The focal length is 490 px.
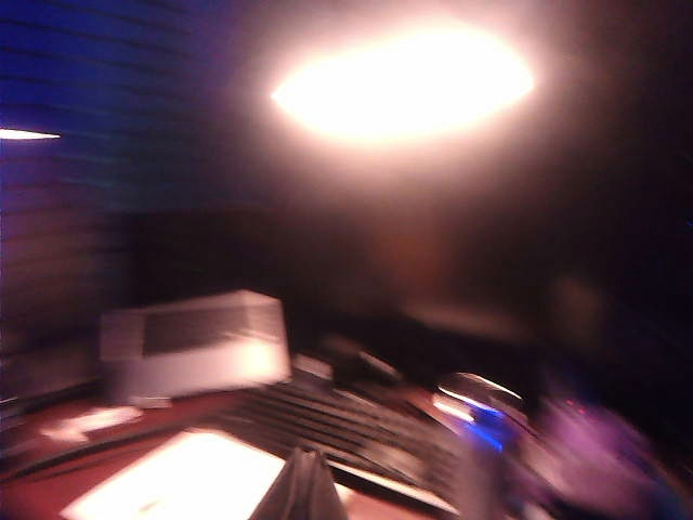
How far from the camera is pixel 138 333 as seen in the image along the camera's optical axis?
1.020 metres

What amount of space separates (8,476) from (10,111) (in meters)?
0.630

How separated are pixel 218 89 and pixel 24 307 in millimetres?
600

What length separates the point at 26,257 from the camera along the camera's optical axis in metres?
0.983

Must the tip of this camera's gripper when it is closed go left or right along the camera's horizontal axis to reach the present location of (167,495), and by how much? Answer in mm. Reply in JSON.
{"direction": "left", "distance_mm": 252}

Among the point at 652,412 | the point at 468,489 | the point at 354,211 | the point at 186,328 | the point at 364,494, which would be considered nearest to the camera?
the point at 468,489

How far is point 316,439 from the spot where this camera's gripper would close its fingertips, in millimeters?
720

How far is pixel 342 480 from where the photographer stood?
70.1 cm

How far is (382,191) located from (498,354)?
0.362 meters

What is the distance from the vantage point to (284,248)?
107.3cm

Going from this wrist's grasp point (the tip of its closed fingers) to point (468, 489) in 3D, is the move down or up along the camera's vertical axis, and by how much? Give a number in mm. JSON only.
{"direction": "down", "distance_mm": 208}

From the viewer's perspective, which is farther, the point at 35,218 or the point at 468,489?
the point at 35,218

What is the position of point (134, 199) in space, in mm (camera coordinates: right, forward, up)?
(-460, 1029, 128)

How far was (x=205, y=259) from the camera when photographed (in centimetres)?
109.2

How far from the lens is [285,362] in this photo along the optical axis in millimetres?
1049

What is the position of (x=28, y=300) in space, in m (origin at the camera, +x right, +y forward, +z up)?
(-0.663, 1.002, -0.080)

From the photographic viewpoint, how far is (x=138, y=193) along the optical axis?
103.2 centimetres

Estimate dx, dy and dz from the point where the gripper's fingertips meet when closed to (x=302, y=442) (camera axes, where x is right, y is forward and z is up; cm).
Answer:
(-7.4, 67.6, -24.6)

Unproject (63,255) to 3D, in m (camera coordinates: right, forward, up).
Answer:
(-0.596, 1.008, 0.013)

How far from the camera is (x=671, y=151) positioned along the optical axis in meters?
0.863

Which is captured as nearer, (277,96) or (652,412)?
(652,412)

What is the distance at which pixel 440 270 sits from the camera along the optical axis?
0.890 m

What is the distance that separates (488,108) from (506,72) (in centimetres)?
6.2

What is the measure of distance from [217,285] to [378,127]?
507 mm

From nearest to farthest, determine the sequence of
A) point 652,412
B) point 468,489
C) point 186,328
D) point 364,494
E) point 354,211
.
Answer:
1. point 468,489
2. point 364,494
3. point 652,412
4. point 354,211
5. point 186,328

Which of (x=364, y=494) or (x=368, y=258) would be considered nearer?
(x=364, y=494)

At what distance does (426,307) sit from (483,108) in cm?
36.4
